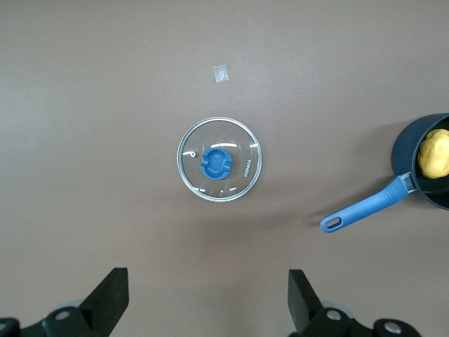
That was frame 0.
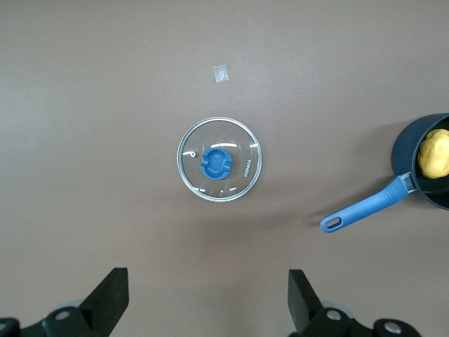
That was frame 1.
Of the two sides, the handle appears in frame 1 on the right.
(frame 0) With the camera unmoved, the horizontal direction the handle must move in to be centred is left.
